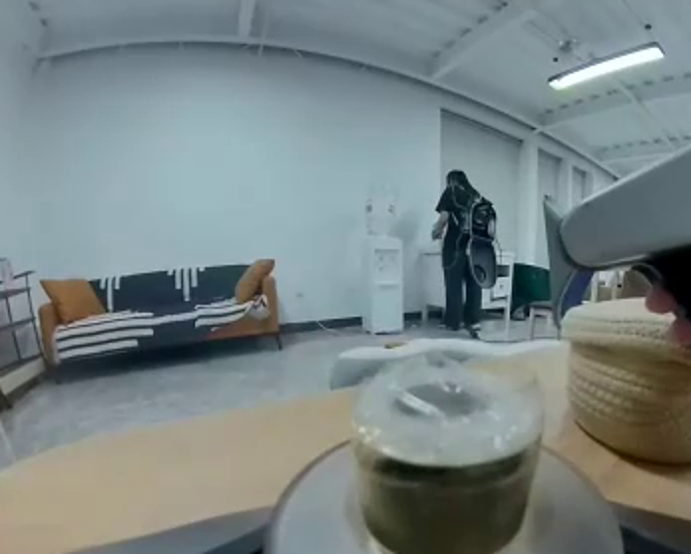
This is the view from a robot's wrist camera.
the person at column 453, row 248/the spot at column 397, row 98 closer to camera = person at column 453, row 248
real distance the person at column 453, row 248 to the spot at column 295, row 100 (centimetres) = 208
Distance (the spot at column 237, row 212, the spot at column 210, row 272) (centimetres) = 57
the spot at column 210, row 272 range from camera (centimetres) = 268
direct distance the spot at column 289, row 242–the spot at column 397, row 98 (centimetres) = 198
